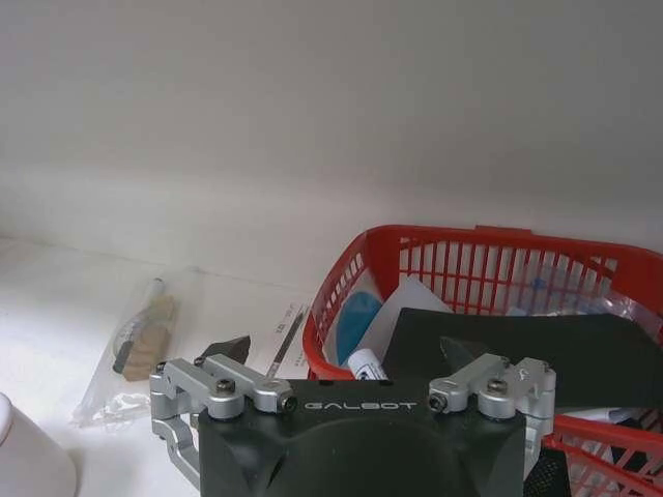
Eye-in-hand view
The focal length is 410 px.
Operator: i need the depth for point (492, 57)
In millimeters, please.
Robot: 276 millimeters
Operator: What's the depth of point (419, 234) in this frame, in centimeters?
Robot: 37.2 centimeters
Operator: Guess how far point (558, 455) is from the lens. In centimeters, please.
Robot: 20.8 centimeters
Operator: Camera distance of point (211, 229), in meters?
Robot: 0.487 meters
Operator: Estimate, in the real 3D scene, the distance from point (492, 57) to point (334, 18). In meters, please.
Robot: 0.119 meters
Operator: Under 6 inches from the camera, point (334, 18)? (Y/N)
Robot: N
